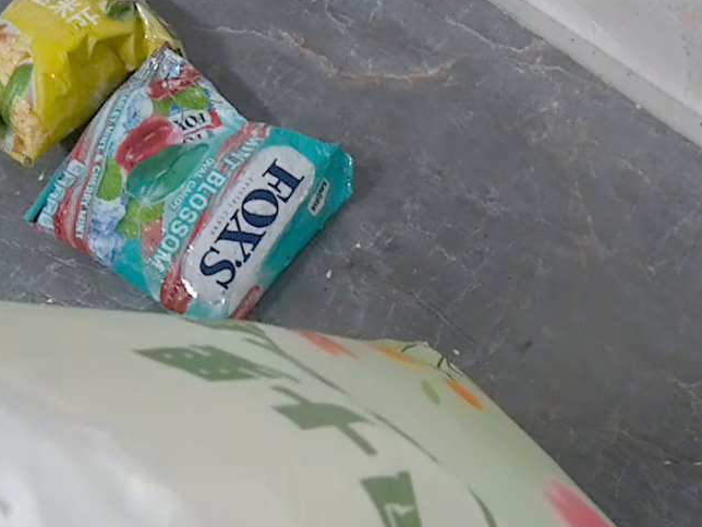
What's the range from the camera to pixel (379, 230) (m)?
0.435 m
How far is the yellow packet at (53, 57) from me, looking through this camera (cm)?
46.2 cm
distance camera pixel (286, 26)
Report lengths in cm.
53.1 cm
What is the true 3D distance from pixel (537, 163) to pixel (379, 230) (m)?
0.104 m
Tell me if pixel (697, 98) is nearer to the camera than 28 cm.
Nope
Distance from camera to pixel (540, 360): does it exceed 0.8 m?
Nope
